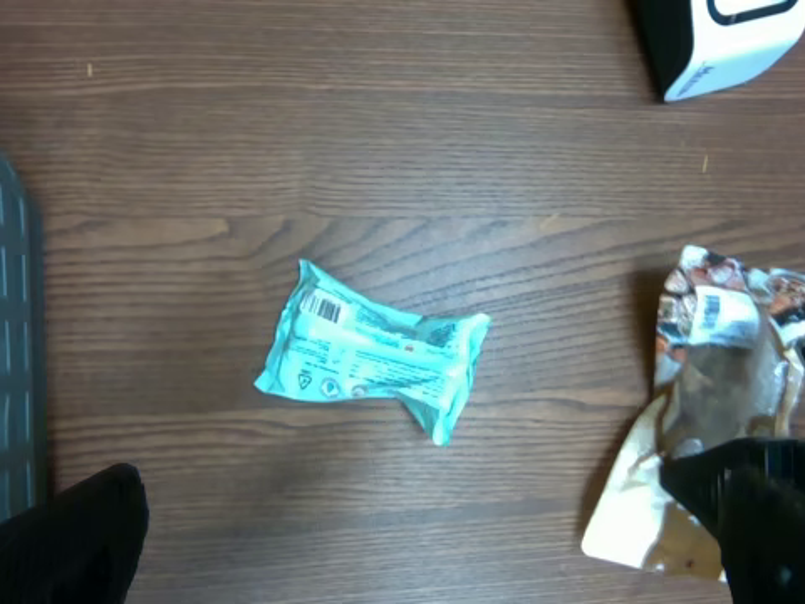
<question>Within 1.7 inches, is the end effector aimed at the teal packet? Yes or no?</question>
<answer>No</answer>
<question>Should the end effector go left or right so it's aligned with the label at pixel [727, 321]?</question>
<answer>Right</answer>
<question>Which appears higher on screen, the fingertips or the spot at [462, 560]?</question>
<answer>The fingertips</answer>
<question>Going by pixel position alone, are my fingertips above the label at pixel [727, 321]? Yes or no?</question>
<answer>No</answer>
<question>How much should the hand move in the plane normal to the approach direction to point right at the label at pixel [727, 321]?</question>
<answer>Right by 7.9 inches and down by 3.8 inches</answer>
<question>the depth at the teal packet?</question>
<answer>12.9 inches</answer>
